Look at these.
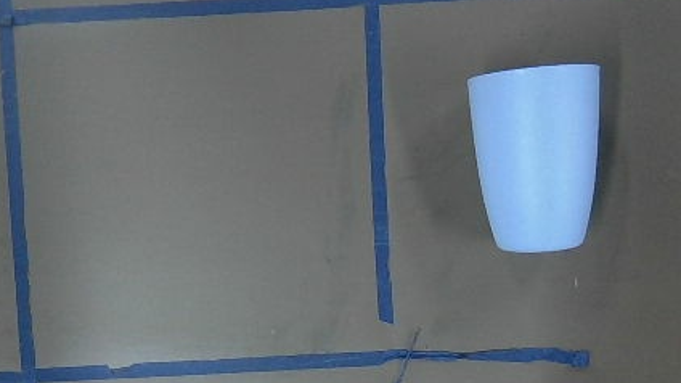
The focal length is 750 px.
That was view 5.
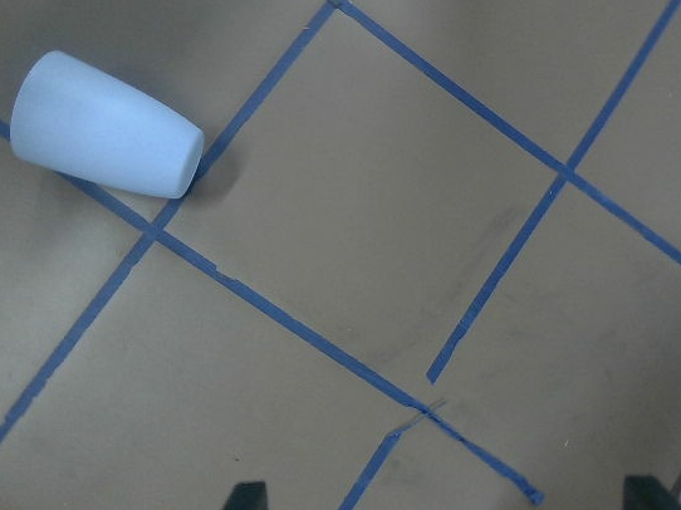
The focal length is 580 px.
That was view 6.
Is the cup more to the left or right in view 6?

left

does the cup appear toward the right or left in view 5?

right

